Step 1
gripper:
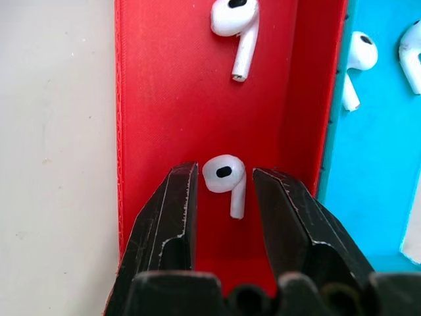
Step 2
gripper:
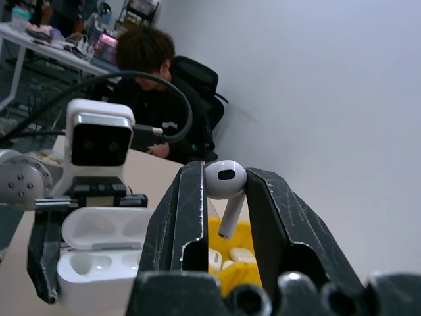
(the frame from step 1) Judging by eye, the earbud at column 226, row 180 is 10.4 cm from the camera.
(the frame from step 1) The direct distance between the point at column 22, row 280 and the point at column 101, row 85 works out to 9.3 cm.
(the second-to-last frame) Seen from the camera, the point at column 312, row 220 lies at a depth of 6.6 cm.
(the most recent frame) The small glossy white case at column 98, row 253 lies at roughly 12.2 cm from the camera.
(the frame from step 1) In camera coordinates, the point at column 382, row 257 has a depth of 13.0 cm.
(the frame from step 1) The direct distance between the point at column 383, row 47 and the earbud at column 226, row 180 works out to 8.7 cm.
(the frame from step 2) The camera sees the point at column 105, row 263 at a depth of 12.0 cm.
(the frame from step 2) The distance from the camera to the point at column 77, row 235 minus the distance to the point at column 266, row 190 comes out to 5.5 cm.
